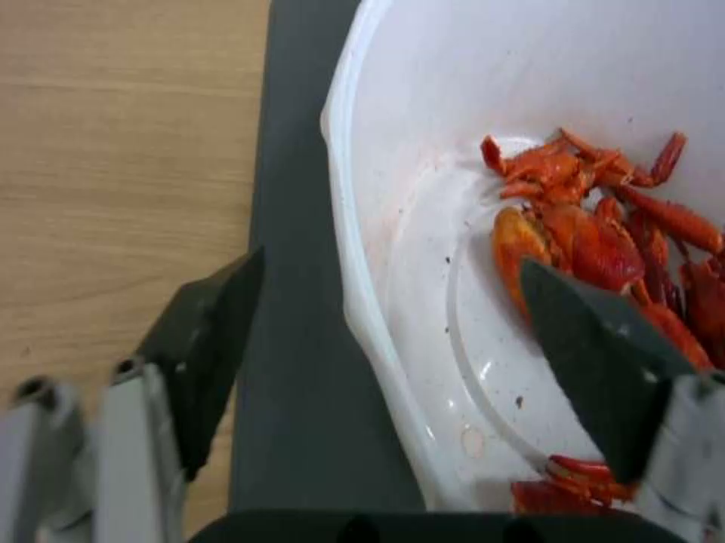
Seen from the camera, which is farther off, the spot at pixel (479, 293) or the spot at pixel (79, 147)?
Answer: spot at pixel (79, 147)
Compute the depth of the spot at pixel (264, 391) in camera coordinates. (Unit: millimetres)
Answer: 166
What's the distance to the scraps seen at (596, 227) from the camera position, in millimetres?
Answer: 171
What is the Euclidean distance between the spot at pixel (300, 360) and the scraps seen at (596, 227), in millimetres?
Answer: 147
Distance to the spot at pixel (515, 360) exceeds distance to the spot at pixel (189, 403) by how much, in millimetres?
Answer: 96
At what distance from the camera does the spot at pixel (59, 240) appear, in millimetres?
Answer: 191
